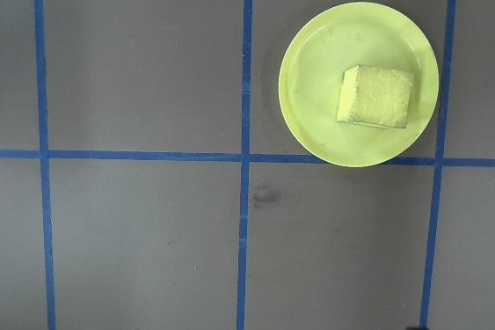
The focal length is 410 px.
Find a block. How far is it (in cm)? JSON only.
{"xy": [375, 96], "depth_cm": 42.6}
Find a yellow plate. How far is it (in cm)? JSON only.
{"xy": [316, 82], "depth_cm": 48.1}
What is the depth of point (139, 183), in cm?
50.0
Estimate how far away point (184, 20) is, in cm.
47.3
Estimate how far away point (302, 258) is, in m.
0.516
